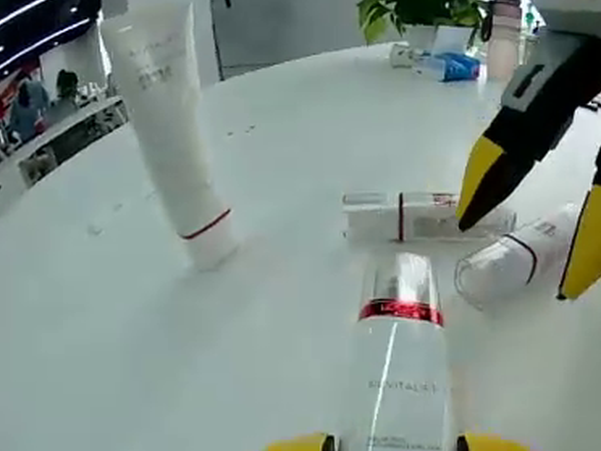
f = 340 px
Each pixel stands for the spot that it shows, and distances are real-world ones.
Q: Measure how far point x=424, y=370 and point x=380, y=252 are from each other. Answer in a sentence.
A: A string stretched from point x=424, y=370 to point x=380, y=252 would measure 12.6 cm.
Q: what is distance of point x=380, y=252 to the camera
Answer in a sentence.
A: Seen from the camera, point x=380, y=252 lies at a depth of 22.8 cm.
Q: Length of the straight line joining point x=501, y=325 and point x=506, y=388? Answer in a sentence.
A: The real-world distance between point x=501, y=325 and point x=506, y=388 is approximately 4.1 cm.
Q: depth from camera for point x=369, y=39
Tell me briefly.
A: The camera sees point x=369, y=39 at a depth of 95.9 cm.
